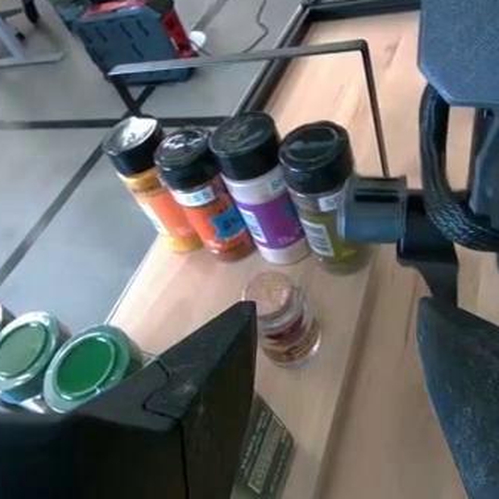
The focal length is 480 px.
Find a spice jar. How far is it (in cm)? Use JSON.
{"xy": [245, 141], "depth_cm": 29.4}
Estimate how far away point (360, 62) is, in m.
0.603
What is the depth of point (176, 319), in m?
0.360
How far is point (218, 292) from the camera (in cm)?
36.6
